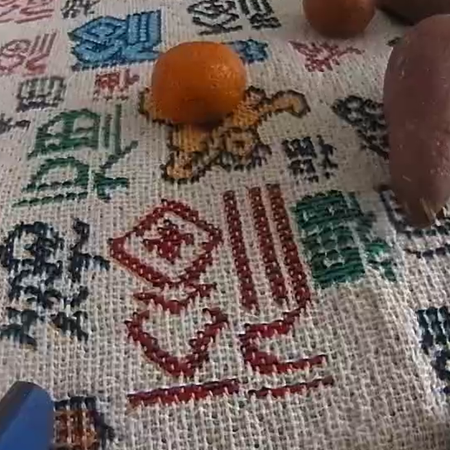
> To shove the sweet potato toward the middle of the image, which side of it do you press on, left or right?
Right
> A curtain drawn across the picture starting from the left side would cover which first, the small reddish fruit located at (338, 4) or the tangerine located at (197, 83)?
The tangerine
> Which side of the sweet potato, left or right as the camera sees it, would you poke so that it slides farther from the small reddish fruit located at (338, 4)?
Left
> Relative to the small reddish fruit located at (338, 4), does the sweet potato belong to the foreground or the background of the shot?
The foreground
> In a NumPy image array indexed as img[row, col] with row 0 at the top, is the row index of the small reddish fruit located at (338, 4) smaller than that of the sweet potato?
Yes
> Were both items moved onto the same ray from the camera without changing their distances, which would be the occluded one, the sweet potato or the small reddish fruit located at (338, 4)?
The small reddish fruit
